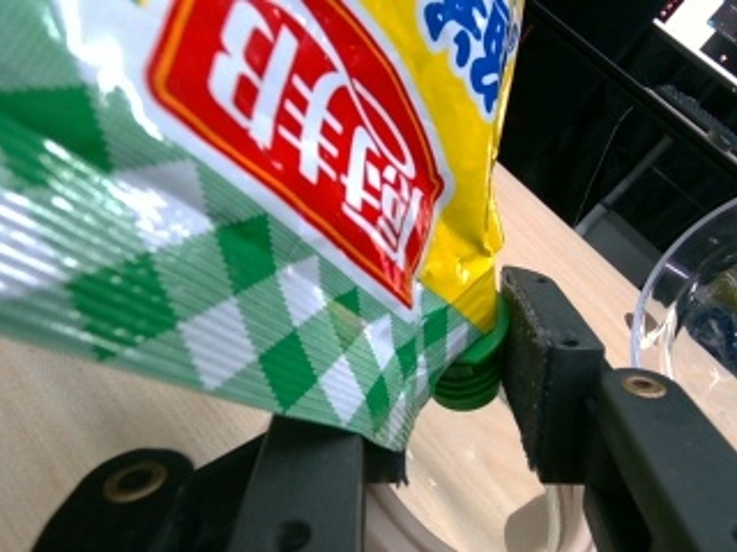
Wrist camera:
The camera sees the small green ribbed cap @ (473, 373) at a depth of 10 centimetres.
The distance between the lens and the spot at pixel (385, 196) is 7 centimetres.
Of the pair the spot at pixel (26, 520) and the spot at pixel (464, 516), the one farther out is the spot at pixel (464, 516).
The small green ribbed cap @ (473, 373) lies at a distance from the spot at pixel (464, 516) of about 14 centimetres.
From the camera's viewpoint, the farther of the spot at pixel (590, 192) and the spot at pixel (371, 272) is the spot at pixel (590, 192).
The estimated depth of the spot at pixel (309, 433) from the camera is 7 centimetres.
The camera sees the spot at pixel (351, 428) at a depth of 7 centimetres.
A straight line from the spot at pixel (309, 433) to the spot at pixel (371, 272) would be 2 centimetres long.
